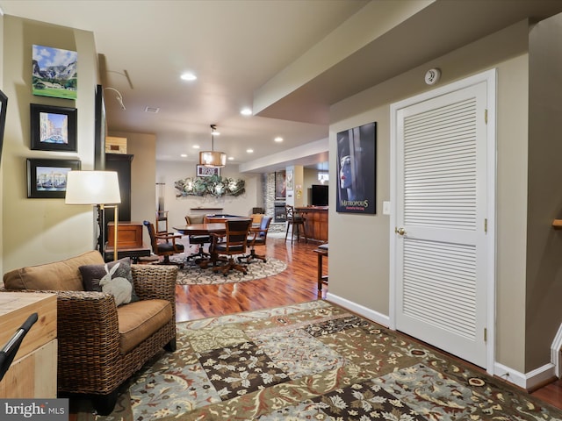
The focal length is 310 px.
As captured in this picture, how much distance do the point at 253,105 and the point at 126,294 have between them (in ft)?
10.7

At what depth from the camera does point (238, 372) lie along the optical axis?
2176mm

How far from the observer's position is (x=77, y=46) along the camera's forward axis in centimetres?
266

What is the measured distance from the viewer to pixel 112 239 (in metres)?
4.27

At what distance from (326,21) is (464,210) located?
6.10ft

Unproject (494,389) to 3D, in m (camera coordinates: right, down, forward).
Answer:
(1.35, 1.13, 1.97)

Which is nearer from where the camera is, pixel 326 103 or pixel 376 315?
pixel 376 315

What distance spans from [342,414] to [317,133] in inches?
229

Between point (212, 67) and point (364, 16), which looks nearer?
point (364, 16)

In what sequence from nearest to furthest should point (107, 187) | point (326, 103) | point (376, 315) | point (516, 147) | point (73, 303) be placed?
point (73, 303) → point (516, 147) → point (107, 187) → point (376, 315) → point (326, 103)

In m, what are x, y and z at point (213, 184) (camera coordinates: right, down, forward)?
(-2.53, -0.97, 11.72)

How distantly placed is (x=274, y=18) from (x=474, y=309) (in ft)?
8.86

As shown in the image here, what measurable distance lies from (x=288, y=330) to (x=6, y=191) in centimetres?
259

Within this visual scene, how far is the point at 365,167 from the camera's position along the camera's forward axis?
10.6 feet

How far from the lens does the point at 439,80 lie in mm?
2510

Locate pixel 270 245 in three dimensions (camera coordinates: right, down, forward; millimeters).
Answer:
(-309, 975, 8766)

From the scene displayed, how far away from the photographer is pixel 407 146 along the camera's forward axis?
2.80 meters

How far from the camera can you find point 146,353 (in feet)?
6.82

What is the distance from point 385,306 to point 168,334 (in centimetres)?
199

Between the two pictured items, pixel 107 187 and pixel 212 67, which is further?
pixel 212 67

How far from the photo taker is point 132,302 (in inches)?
89.1

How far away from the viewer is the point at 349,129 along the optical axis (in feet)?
11.2

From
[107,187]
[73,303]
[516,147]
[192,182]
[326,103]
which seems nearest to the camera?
[73,303]
